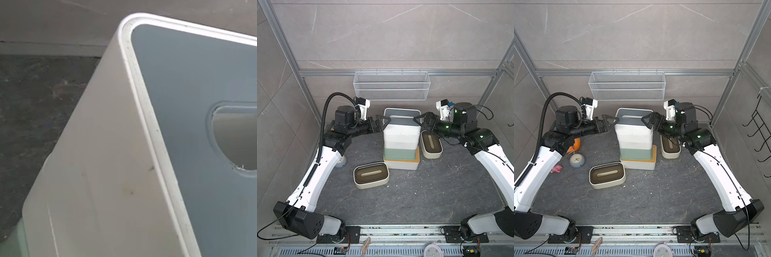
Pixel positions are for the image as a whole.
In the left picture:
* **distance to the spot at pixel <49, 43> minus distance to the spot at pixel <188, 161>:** 492 millimetres
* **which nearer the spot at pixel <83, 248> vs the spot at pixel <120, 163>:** The spot at pixel <120, 163>
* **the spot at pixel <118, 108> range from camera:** 148 millimetres
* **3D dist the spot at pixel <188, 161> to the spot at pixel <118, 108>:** 36 millimetres
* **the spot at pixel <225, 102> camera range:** 154 millimetres
